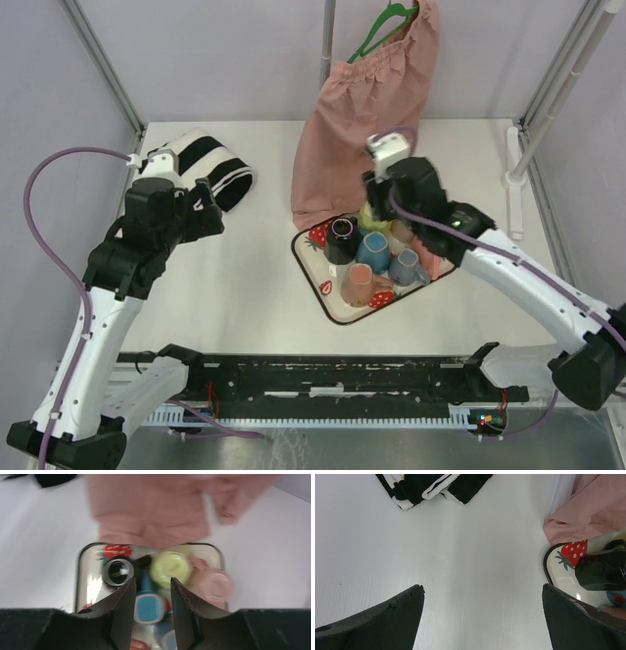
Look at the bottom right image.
### The point at (354, 521) — depth?
About 0.401 m

### Estimate depth: the point at (350, 613).
About 0.382 m

### In three-dimensional space, how far apart are the point at (372, 530) and the point at (437, 647)?
About 0.254 m

### Please verify whether the lens is less than 0.16 m from the point at (342, 590). Yes or no?
No

### What distance separates the point at (372, 530) from the camera?
About 0.402 m

### The point at (473, 598): less than 0.23 m from camera? Yes or no?
No

### Next, the distance between the point at (350, 613) and the point at (354, 521).
About 0.171 m

